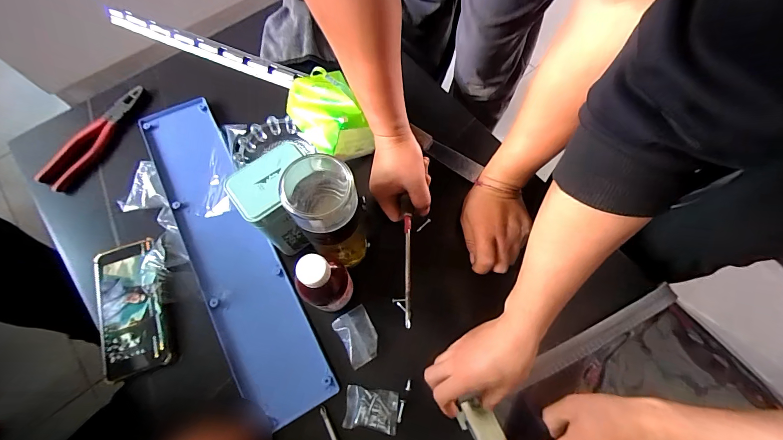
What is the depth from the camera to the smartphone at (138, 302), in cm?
43.2
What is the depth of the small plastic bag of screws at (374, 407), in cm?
39.4
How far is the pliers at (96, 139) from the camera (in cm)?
53.0
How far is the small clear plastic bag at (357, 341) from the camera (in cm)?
42.7
